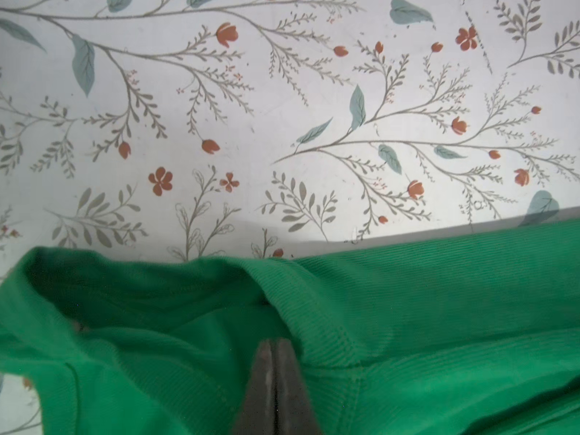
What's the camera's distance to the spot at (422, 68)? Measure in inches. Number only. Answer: 7
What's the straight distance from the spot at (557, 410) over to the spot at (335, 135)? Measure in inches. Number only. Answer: 8
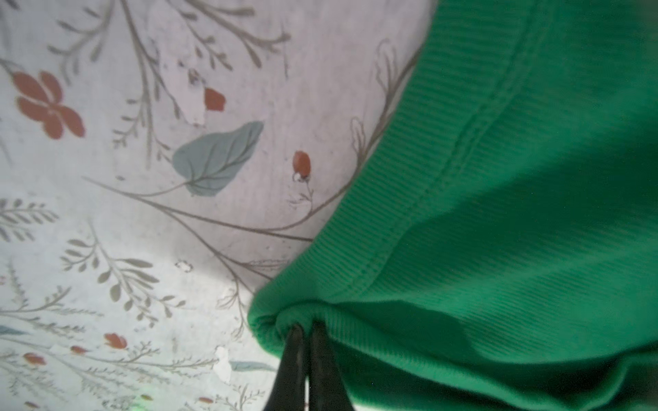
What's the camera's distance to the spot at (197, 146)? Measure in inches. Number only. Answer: 3
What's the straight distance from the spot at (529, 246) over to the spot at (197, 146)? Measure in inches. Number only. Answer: 4
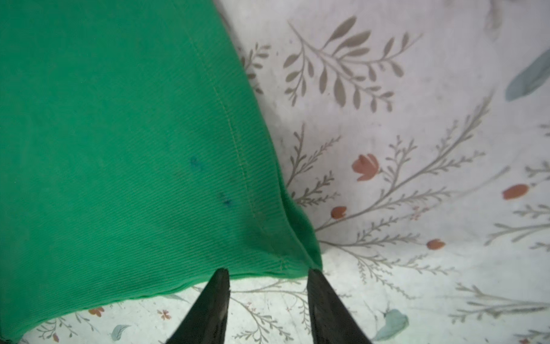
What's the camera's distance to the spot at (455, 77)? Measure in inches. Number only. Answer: 3
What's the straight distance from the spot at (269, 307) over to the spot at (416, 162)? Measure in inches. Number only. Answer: 5
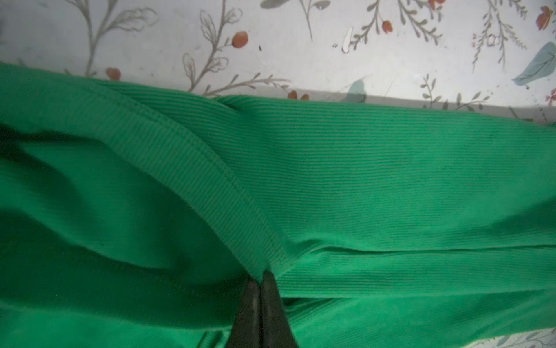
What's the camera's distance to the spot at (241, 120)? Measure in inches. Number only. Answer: 4
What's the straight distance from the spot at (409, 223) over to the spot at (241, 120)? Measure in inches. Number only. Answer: 4
